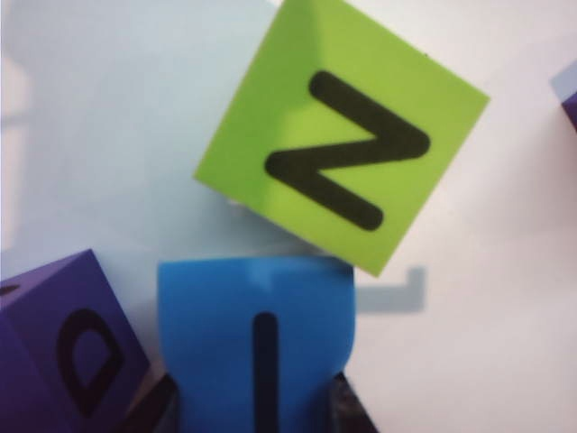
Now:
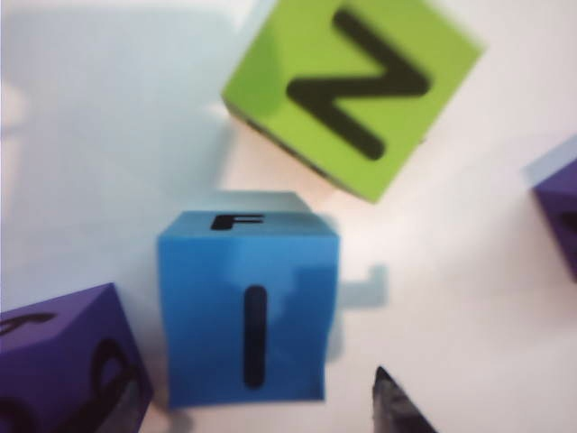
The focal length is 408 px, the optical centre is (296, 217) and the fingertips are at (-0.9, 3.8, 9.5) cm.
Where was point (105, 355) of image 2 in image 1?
[80, 327]
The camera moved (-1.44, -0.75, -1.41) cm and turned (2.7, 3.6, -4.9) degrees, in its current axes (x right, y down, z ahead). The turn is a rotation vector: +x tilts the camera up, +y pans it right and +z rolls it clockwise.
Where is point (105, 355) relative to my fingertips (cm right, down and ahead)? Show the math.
In image 1: (80, 327)
Lens distortion: small
Without the rotation = (80, 327) rotated by (-2.7, -3.6, 4.9) degrees = (33, 331)
Shift in x = 33 − 105 = -72 px
Pixels from centre = 33 − 296 = -263 px
Depth = (focal length × move right − pixels from centre × move ahead) / shift = (408 × (-1.44) − (-263) × (-1.41)) / (-72) = (-587.52 − 370.83) / (-72) = -958.35 / (-72) = 13.3 cm
Right of the camera = (x − centre x) × depth / focal length = (105 − 296) × 13.3 / 408 = -6.2 cm
Down from the camera = (y − centre y) × depth / focal length = (355 − 217) × 13.3 / 408 = 4.5 cm
From the fingertips = (right, down, depth) − fingertips = (-6.2, 4.5, 13.3) − (-0.9, 3.8, 9.5) = (-5.3, 0.7, 3.8) cm
Between the fingers? no
